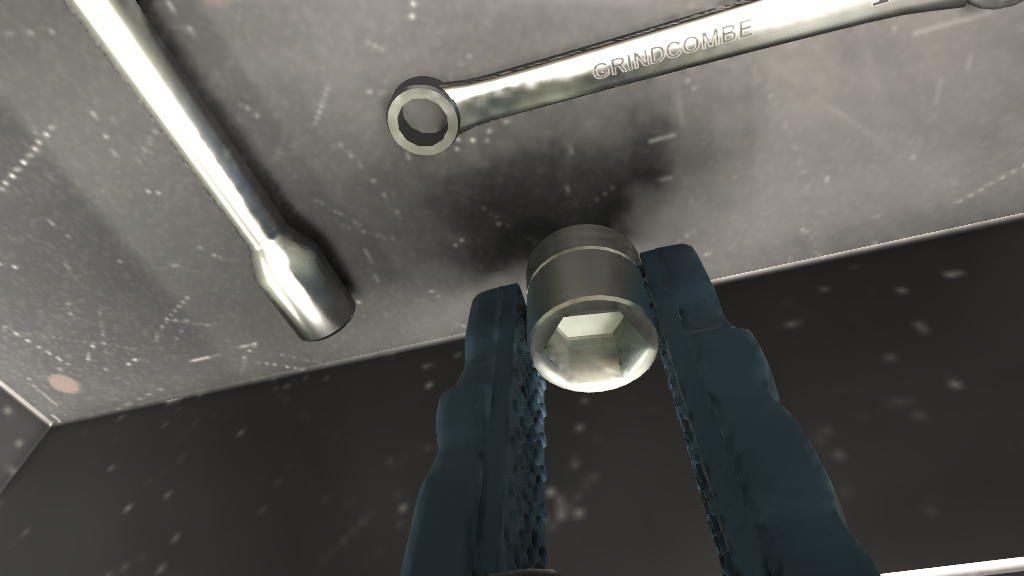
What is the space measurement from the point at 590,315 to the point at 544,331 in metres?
0.019

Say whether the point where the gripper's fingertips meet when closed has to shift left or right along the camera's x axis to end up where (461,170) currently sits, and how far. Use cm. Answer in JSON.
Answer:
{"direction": "left", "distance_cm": 1.8}

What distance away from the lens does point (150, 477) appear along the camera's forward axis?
174 mm

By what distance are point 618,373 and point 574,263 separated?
0.026 meters

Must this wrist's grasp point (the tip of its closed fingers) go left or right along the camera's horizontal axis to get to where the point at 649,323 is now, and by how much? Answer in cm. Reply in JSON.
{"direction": "right", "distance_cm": 2.2}

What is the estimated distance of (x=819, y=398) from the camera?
5.14 inches

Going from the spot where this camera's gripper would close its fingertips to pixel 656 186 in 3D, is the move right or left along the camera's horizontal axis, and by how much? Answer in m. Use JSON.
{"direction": "right", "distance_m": 0.031}

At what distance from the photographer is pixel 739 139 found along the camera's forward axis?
0.141m

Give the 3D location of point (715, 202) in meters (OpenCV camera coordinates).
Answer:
(0.053, -0.022, 0.151)

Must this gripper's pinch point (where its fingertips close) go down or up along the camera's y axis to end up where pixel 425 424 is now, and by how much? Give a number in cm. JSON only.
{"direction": "down", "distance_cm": 3.0}

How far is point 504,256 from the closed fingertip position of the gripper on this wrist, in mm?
31

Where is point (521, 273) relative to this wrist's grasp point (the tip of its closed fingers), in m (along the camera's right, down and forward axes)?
(-0.003, -0.011, 0.030)

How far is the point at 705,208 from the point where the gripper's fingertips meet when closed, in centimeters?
5.5

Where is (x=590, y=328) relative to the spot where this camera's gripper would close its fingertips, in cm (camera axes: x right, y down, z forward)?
(1.3, 0.2, -0.1)

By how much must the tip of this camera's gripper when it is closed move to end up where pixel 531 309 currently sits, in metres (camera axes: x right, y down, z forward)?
(-0.001, -0.003, -0.014)

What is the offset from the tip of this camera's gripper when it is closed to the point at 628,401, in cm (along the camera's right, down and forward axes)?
(2.4, 2.1, 0.8)

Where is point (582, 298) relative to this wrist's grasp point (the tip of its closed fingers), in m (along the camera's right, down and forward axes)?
(0.008, -0.005, -0.024)

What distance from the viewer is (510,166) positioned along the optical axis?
145 mm

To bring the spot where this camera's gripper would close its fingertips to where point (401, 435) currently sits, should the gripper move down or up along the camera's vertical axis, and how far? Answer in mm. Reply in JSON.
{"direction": "down", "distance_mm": 33}

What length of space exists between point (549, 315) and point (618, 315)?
0.97 inches
